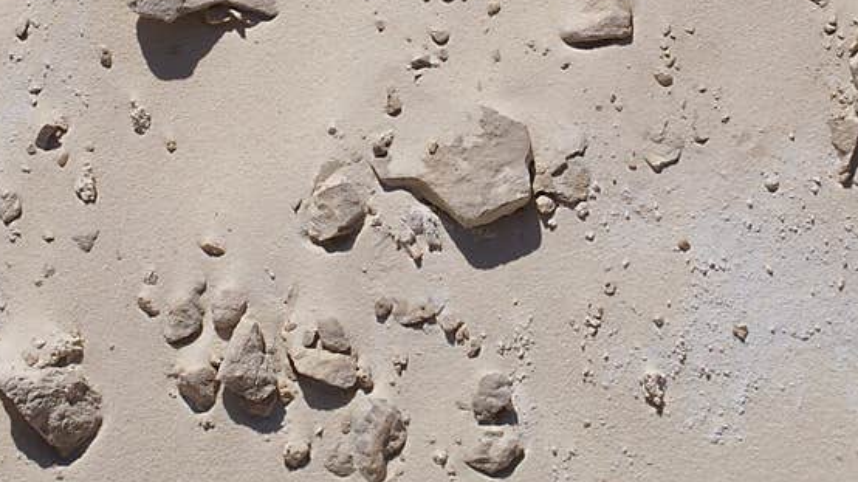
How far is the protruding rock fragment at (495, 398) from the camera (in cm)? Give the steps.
Opposite edges: (492, 371), (492, 424)
Real size ≈ 10.6 cm
Size in the image = 424 − 371 = 53 px
Focal length ≈ 1200 px
Depth = focal length × real size / size in the image = 1200 × 10.6 / 53 = 240.0 cm
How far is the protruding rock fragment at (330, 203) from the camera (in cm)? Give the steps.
Opposite edges: (335, 161), (335, 244)
Real size ≈ 17.2 cm
Size in the image = 244 − 161 = 83 px
Depth = focal length × real size / size in the image = 1200 × 17.2 / 83 = 248.7 cm
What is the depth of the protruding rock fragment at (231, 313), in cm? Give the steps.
Opposite edges: (228, 287), (228, 339)
Real size ≈ 10.5 cm
Size in the image = 339 − 287 = 52 px
Depth = focal length × real size / size in the image = 1200 × 10.5 / 52 = 242.3 cm
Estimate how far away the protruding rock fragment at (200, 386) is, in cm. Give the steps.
Opposite edges: (199, 365), (199, 413)
Real size ≈ 9.8 cm
Size in the image = 413 − 365 = 48 px
Depth = focal length × real size / size in the image = 1200 × 9.8 / 48 = 245.0 cm
